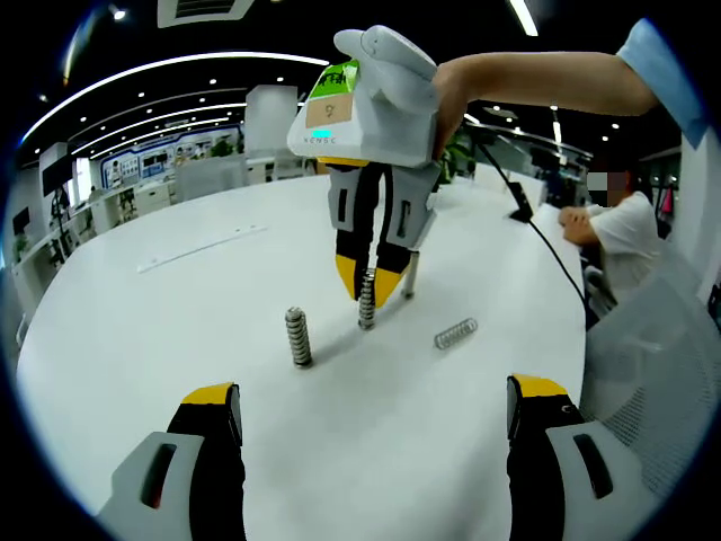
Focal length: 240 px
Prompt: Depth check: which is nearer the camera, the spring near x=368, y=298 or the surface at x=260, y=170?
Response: The spring near x=368, y=298.

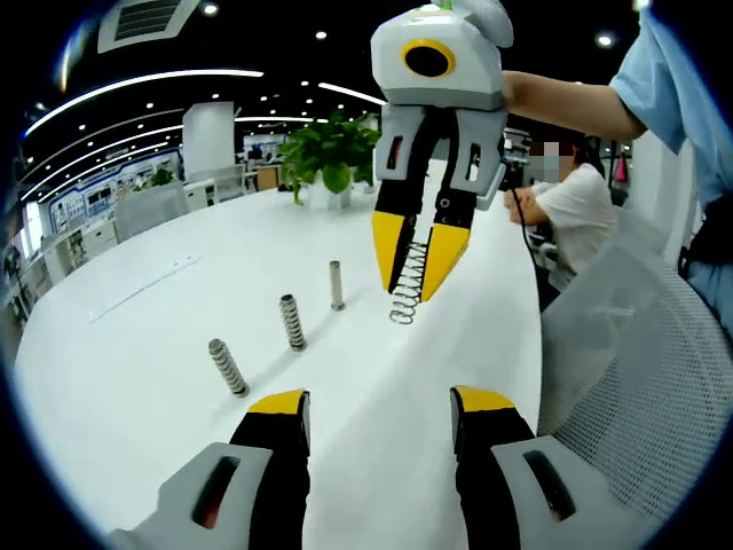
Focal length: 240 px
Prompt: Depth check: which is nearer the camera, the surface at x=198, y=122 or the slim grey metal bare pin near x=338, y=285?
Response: The slim grey metal bare pin near x=338, y=285.

